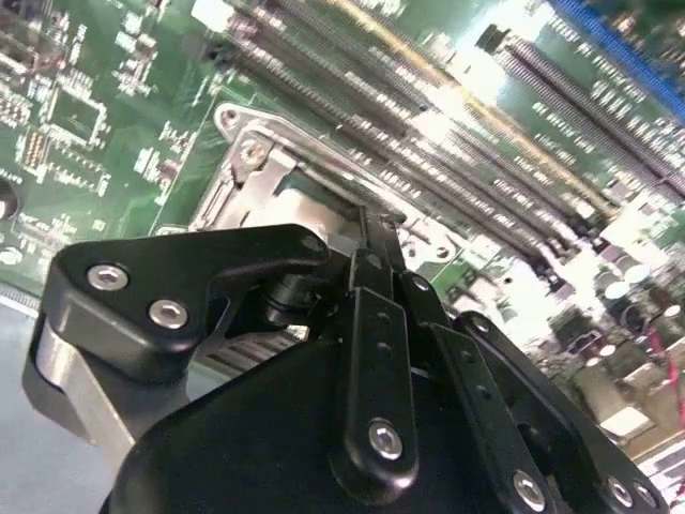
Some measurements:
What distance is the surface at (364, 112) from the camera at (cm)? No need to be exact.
14 cm
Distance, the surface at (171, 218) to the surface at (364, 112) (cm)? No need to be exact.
9 cm
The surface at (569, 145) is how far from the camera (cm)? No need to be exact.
15 cm
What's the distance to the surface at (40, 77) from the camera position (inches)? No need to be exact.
6 in
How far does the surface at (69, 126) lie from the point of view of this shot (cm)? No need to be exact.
15 cm
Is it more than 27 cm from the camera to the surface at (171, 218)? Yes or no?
no
